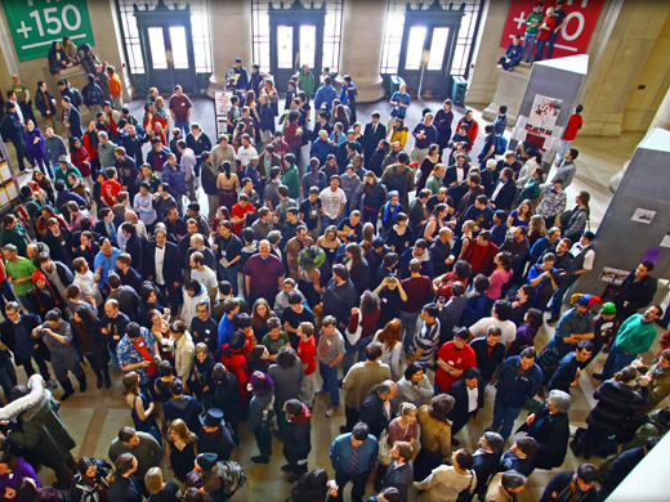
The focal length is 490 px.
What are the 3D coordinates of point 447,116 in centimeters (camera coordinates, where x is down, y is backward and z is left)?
(-308, -1143, -254)

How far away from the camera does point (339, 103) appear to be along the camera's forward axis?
11098mm

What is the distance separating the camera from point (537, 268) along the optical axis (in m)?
7.07

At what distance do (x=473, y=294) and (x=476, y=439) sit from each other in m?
1.78

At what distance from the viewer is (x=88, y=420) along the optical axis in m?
5.92

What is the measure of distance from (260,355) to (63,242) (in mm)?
3737

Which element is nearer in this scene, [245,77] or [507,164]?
[507,164]

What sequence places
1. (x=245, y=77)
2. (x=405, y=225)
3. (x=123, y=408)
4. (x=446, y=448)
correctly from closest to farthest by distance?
(x=446, y=448), (x=123, y=408), (x=405, y=225), (x=245, y=77)

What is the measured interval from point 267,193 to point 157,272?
92.9 inches

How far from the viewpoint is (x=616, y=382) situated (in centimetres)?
516

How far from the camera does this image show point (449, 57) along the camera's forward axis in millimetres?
17406

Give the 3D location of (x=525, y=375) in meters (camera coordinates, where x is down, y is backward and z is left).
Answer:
(1.30, -5.27, -1.96)

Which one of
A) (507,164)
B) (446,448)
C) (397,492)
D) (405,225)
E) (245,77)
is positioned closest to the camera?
(397,492)

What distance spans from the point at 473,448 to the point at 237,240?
4.05 metres

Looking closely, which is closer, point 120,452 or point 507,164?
point 120,452

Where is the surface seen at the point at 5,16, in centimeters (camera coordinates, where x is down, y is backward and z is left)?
(-662, -1296, 928)

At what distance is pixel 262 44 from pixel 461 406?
51.5 ft

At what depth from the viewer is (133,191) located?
29.2 feet

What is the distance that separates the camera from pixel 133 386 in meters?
4.67

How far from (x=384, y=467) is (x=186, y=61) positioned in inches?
619

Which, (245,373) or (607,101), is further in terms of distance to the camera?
(607,101)

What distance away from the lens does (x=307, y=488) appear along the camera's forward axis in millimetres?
4010

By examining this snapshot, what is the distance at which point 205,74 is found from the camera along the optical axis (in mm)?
17013
